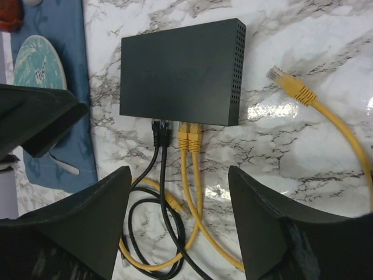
Input: 40 millimetres forward along the gripper axis — would that still leave it short of the loose yellow plug at pixel (288, 81)? Answer yes or no.
Output: Yes
Input: Work out how far left or right the loose yellow plug at pixel (288, 81) is from the claw. I need it in mm.
Output: That's 87 millimetres right.
